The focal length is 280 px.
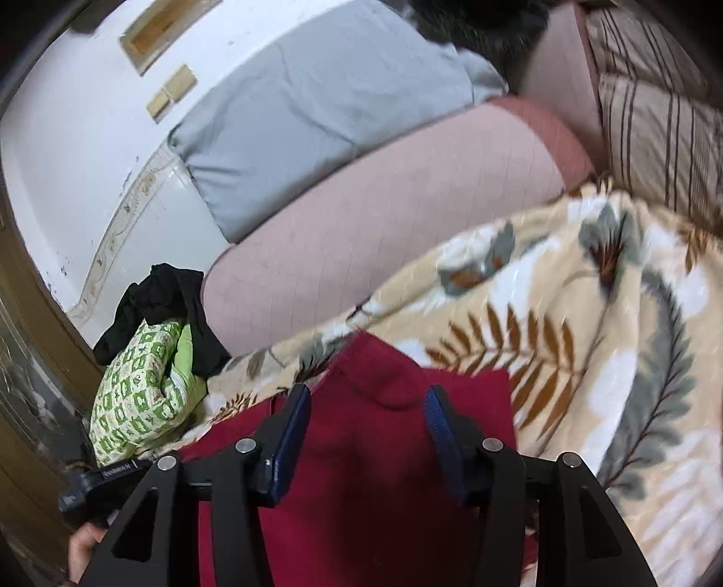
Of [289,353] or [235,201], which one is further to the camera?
[235,201]

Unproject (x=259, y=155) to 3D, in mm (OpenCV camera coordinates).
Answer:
(-190, -302, 421)

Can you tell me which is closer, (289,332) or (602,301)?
(602,301)

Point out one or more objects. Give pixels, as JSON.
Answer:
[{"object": "striped cushion", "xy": [654, 127]}, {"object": "white wall", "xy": [82, 136]}]

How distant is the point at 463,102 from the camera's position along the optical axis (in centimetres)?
34.6

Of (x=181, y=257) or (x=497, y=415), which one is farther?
(x=181, y=257)

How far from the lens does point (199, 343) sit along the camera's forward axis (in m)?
0.456

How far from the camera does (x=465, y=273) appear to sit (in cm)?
32.2

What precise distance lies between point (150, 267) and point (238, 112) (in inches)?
22.62

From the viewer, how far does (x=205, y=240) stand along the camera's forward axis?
2.084 ft

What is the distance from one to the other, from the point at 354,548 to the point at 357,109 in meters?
0.545

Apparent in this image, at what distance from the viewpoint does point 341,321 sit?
14.92 inches

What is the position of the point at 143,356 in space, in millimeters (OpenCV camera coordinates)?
(-420, 69, 408)

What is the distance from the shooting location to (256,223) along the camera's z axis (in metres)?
0.482

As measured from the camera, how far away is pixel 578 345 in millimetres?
171

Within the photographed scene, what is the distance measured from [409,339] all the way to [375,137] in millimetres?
339

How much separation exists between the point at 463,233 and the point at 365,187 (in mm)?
151

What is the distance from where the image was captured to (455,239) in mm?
328
